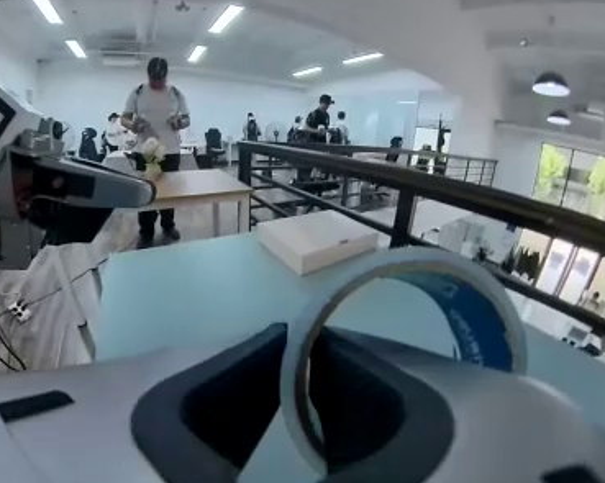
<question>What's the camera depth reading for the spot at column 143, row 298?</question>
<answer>I'd say 486 mm.</answer>
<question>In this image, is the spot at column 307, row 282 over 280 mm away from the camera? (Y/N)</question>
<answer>Y</answer>
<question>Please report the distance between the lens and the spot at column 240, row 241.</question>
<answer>Somewhere near 771 mm.</answer>
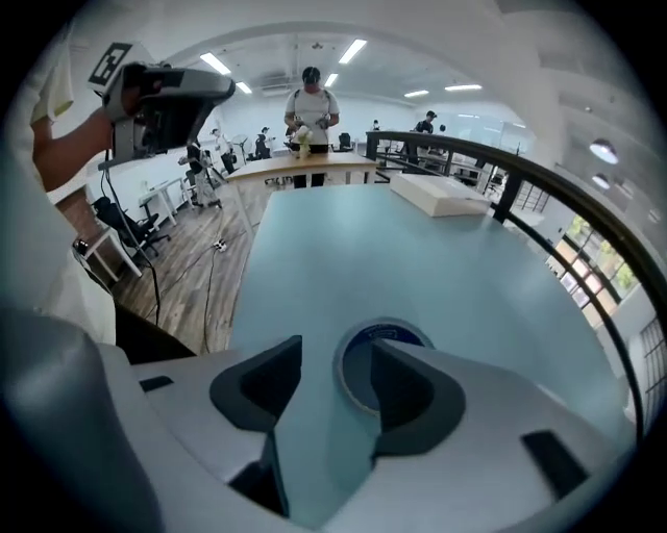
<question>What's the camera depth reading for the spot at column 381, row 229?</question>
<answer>I'd say 343 mm.</answer>
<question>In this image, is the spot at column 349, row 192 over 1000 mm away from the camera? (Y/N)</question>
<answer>N</answer>
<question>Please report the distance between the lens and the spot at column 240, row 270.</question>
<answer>Somewhere near 1329 mm.</answer>
